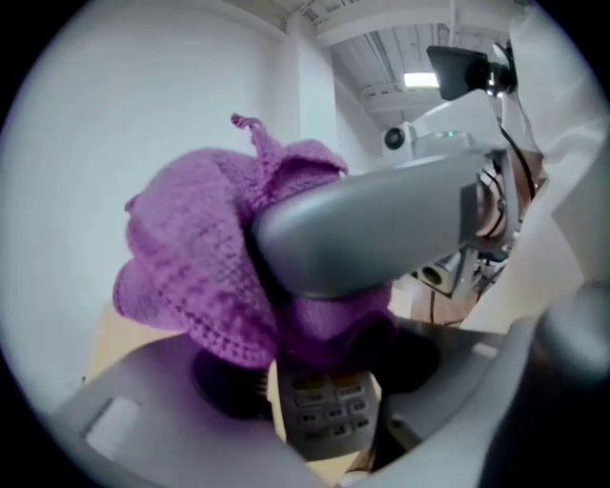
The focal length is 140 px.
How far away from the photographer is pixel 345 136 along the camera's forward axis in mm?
1562

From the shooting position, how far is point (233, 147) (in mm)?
725

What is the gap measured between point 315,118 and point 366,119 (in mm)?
1872

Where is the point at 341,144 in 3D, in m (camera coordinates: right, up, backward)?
(0.434, 1.197, -1.534)

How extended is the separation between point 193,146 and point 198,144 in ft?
0.111

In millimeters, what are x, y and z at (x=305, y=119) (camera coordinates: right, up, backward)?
(-5, 830, -799)

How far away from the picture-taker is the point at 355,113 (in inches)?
65.35

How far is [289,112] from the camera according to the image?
789 mm

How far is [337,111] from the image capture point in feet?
4.415

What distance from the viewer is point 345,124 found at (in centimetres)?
150.8

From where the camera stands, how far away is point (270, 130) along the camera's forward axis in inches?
34.70

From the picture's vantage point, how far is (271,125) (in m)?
0.874

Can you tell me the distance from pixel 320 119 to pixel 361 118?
1.600 metres

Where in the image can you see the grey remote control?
[329,412]

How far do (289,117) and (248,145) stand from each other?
0.346 m
